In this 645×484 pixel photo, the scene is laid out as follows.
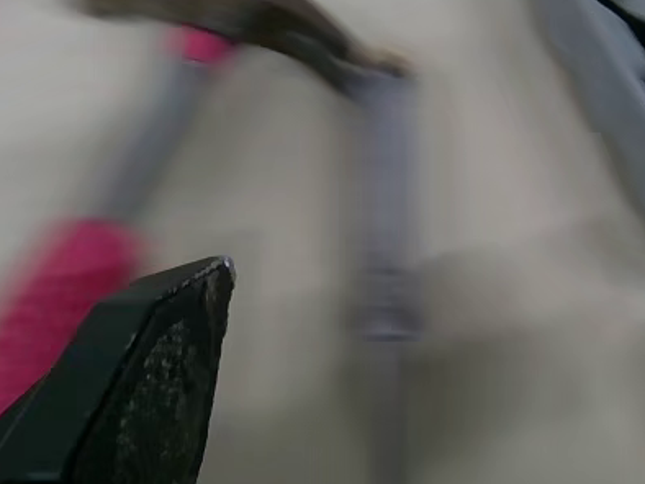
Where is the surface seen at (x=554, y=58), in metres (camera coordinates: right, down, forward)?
(0.060, -0.047, 0.159)

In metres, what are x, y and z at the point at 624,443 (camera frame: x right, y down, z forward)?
(0.054, 0.037, 0.112)

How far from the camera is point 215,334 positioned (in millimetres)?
98

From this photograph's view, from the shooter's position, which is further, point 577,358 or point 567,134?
point 567,134

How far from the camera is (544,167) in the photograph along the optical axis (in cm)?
14.1

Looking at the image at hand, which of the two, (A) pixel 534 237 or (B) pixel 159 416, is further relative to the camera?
(A) pixel 534 237

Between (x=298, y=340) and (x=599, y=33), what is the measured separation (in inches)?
4.04

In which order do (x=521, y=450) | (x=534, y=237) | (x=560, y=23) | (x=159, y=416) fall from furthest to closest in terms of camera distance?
(x=560, y=23) > (x=534, y=237) > (x=521, y=450) > (x=159, y=416)

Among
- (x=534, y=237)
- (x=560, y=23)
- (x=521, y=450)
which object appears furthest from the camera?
(x=560, y=23)

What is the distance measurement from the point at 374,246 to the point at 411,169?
0.84 inches

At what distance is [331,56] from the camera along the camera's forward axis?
154 mm

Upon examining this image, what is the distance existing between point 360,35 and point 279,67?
23mm

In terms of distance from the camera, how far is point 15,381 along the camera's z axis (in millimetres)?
107

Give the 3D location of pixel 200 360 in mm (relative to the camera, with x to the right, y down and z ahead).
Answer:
(-16, 16, 91)

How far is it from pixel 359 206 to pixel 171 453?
0.071m

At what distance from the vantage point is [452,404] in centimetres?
11.6

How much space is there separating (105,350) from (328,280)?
62 millimetres

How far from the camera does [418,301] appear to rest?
12.6 centimetres

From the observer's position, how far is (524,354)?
0.121 m

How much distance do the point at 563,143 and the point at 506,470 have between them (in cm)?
7.5

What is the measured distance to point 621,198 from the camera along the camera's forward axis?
0.451 feet

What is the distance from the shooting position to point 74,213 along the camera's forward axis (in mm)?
132
